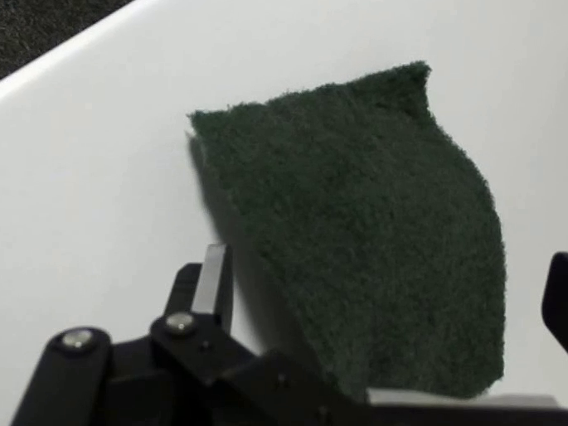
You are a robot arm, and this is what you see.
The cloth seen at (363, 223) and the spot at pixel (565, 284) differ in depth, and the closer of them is the spot at pixel (565, 284).
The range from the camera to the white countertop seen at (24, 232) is 137 mm.
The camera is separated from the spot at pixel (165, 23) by 169 mm.
